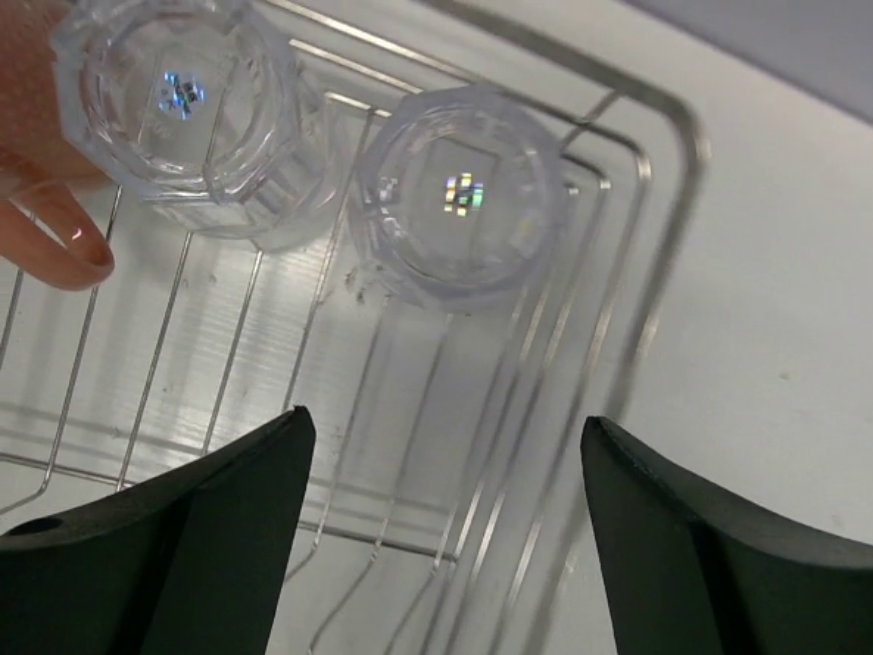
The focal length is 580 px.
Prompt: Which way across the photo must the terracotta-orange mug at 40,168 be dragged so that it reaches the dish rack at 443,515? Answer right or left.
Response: Right.

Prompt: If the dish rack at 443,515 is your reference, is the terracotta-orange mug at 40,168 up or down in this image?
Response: Up.

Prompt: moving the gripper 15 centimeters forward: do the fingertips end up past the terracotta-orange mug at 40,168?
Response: Yes.

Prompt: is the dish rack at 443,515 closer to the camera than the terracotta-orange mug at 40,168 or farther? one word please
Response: Farther.

